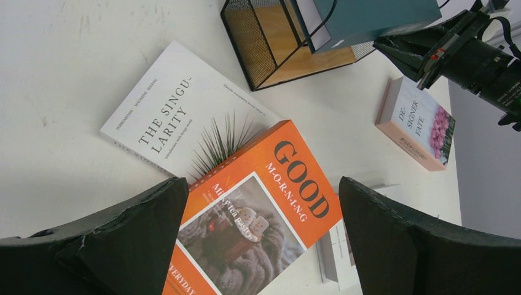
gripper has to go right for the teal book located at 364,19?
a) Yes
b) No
a
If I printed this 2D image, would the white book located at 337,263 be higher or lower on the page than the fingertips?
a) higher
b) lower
b
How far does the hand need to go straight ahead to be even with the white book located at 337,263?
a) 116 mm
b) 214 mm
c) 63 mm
c
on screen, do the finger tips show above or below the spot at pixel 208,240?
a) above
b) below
a
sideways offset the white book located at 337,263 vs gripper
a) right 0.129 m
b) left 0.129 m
a
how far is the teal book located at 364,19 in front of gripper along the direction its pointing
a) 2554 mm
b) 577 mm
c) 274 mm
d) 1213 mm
c
